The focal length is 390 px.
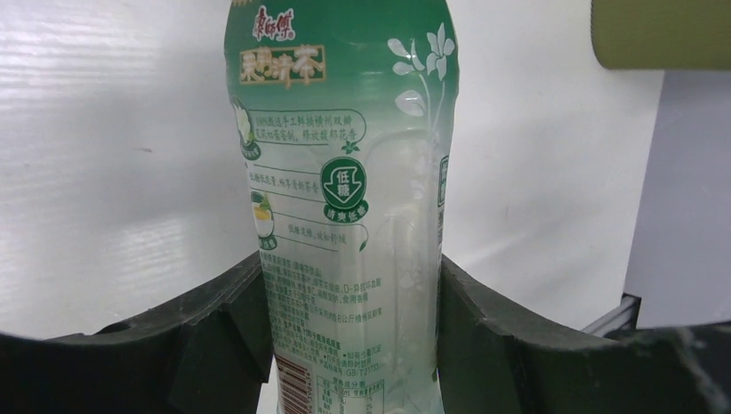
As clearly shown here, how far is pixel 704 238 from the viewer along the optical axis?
21.37 inches

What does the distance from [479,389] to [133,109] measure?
7.76 inches

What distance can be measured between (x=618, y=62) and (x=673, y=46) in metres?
0.05

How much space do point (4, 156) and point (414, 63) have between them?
18.7cm

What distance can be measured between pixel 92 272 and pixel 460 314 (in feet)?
0.63

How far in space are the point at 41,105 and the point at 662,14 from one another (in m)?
0.45

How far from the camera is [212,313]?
3.26 inches

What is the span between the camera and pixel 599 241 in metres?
0.50

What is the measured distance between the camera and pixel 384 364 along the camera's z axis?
0.357 feet

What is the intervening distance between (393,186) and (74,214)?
0.570 ft

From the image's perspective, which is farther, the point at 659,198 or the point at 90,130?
the point at 659,198

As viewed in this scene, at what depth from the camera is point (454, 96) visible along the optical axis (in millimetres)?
100

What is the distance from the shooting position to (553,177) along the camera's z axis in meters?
0.41

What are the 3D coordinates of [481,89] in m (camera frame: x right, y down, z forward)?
(0.096, -0.097, 0.318)

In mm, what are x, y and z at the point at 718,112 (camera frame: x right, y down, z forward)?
(466, -125, 505)

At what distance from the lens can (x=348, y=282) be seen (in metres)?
0.10

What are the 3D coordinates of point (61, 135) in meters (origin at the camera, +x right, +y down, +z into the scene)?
(-0.139, -0.033, 0.176)

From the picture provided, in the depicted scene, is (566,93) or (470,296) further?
(566,93)

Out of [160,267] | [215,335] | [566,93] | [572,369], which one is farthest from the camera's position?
[566,93]

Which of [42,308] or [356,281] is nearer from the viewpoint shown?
[356,281]

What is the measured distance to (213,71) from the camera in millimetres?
205

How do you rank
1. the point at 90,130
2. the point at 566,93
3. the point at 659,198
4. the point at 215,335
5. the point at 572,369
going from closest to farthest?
the point at 572,369
the point at 215,335
the point at 90,130
the point at 566,93
the point at 659,198

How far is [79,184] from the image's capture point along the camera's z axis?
0.18 metres
